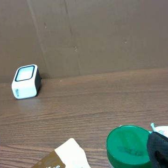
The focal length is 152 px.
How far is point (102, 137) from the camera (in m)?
0.33
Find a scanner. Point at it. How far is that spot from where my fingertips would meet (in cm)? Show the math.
Where the fingertips would meet: at (75, 139), depth ~ 9.5 cm
Scanner: at (26, 81), depth ~ 54.6 cm
Forward = object depth - fingertip depth = 54.6 - 9.5 = 45.1 cm
Right of the fingertips ~ -17.7 cm
Down from the fingertips ~ -4.0 cm
Straight-line distance = sqrt(forward**2 + right**2 + down**2) = sqrt(45.1**2 + (-17.7)**2 + (-4.0)**2) = 48.6 cm
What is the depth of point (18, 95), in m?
0.56
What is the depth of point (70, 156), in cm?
28.2
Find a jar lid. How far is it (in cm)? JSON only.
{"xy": [128, 144], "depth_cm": 19.7}
